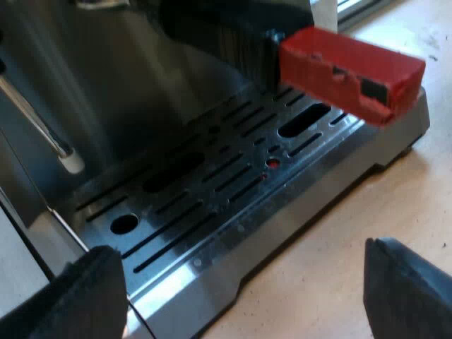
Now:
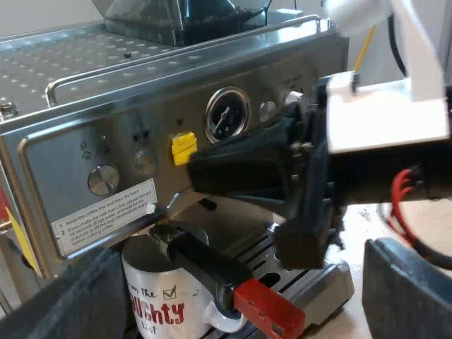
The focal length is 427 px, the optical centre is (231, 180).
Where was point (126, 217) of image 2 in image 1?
out of view
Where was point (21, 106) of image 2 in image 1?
out of view
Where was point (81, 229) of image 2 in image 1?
out of view
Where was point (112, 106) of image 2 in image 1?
out of view
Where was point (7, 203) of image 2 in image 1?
out of view
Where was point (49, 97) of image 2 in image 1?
out of view
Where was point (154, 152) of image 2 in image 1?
out of view
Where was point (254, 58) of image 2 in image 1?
out of view
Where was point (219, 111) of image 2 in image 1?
out of view
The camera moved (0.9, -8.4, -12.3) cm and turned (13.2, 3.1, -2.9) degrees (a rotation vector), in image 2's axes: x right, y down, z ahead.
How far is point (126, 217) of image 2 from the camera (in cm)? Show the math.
Same point in image 1: out of view, so can't triangulate
Estimated depth: about 28.4 cm
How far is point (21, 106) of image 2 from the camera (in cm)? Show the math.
Same point in image 1: out of view, so can't triangulate
Estimated depth: about 23.6 cm
